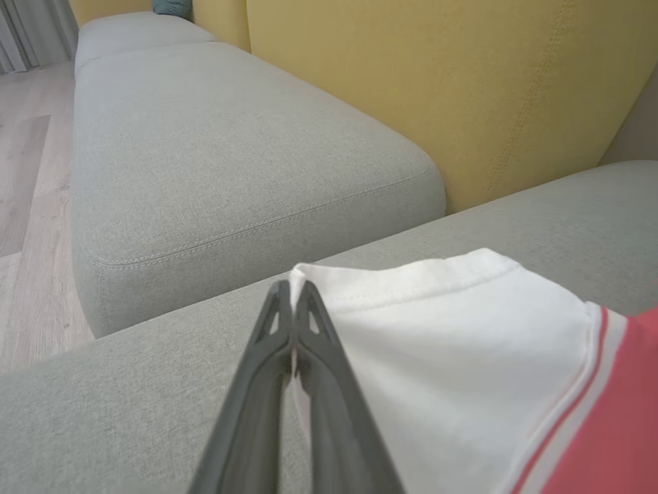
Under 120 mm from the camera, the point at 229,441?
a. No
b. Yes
b
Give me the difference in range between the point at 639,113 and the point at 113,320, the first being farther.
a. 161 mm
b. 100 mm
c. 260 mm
c
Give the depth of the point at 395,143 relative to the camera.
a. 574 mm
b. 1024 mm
a
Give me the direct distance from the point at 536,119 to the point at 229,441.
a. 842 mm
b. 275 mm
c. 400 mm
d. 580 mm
d
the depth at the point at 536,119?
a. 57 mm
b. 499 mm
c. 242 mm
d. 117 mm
b
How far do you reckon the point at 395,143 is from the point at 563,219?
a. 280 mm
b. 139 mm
a
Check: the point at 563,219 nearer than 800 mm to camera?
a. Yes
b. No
a
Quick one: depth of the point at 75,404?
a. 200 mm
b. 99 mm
a
